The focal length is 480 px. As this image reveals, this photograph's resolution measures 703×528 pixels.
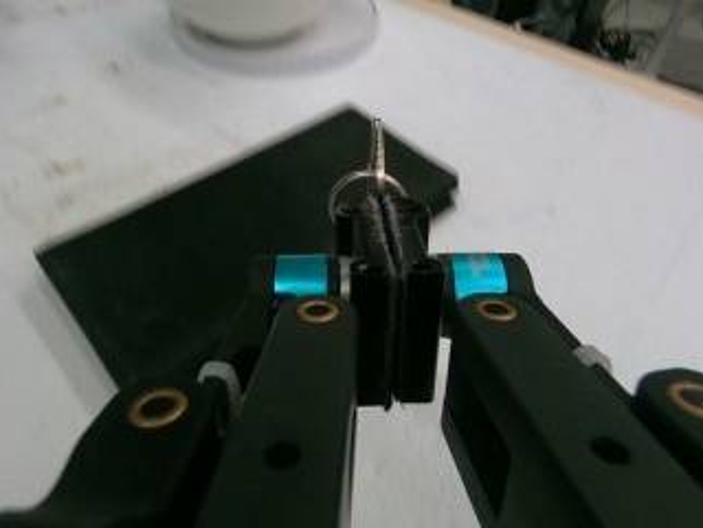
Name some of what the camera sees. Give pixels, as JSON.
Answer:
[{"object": "key ring", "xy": [363, 188]}]

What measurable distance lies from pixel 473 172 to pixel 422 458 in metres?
0.170

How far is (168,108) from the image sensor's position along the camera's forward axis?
0.310 m

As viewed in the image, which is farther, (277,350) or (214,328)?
(214,328)

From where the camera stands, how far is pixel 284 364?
0.064 m

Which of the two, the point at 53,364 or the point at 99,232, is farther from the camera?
the point at 99,232

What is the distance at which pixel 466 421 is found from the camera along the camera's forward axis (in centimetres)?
8.0

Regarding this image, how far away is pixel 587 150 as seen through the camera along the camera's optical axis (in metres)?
0.301

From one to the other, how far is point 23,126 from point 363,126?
0.213 meters

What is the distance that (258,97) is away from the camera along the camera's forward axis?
12.72 inches

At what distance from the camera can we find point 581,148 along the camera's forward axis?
30.2 centimetres

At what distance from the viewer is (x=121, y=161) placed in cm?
27.3

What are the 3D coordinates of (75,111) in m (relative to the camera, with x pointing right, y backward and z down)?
(-0.179, -0.304, -0.099)

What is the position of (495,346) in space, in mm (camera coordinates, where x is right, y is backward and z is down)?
(20, -69, 12)

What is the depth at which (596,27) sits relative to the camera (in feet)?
5.294

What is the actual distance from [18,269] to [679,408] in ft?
0.835

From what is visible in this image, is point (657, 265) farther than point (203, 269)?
Yes

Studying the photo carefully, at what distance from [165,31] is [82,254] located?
0.260m
